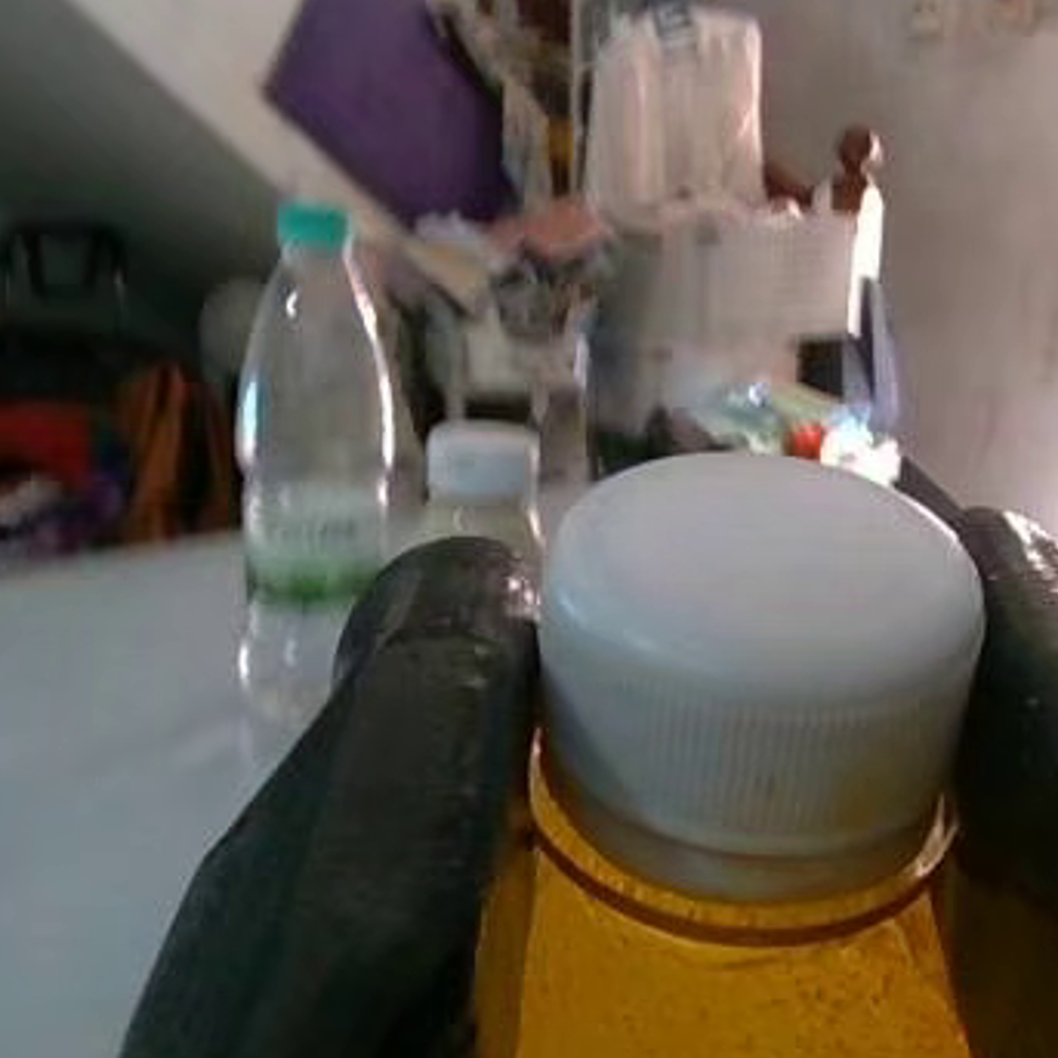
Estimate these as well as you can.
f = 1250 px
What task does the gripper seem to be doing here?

Gripping a capped bottle

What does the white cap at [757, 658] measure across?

To grasp the white cap at [757, 658], the gripper must open about 1.0 in.

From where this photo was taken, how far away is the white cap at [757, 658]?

The white cap at [757, 658] is at a depth of 2.7 in.

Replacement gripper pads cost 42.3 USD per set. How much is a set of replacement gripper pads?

42.3 USD

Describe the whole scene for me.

Two dark gripper fingers hold a yellow-orange bottle with a ribbed white cap in the foreground. Behind it on a white surface are a clear bottle with a teal cap and another white-capped bottle. The background is a blurry, cluttered room with a purple panel, piled items and a pale wall.

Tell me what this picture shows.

A dark two-fingered gripper is closed around a white-capped bottle with yellow-orange contents, with other bottles on a white table behind it.

